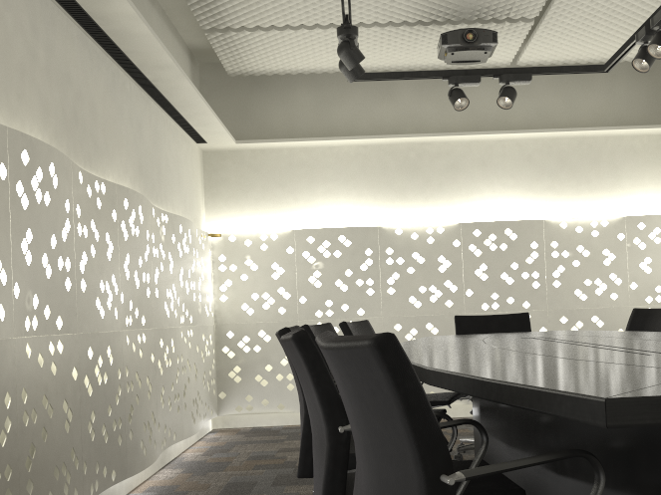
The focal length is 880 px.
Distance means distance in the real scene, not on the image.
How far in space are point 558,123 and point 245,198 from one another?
2367mm

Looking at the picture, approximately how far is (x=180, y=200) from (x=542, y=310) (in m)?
2.63

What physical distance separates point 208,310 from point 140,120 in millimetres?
1704

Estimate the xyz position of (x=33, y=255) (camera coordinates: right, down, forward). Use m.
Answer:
(-0.97, 0.03, 2.98)

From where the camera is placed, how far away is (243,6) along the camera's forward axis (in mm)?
4937

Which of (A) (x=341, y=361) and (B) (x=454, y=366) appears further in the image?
(B) (x=454, y=366)

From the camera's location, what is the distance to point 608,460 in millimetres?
1759

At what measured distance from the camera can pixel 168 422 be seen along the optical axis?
482 centimetres

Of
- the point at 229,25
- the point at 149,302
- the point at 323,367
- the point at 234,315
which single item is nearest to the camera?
the point at 323,367

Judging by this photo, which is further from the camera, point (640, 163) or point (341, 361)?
point (640, 163)

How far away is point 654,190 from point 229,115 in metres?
3.17

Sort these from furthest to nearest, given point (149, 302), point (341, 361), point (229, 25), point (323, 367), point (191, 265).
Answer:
1. point (191, 265)
2. point (229, 25)
3. point (149, 302)
4. point (323, 367)
5. point (341, 361)

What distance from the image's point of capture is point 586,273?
6.24m

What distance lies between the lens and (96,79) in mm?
4006

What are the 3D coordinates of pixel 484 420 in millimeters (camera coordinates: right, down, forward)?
(485, 549, 2748)

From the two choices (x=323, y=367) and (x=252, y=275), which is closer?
(x=323, y=367)

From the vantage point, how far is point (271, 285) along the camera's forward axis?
6.33 m

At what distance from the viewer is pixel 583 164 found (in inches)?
254

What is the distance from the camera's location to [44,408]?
299 cm

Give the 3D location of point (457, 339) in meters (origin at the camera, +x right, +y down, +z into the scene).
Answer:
(0.56, 0.40, 3.85)

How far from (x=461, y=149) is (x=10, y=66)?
13.1 ft

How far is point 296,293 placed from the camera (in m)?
6.32

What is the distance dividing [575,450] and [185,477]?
346 centimetres
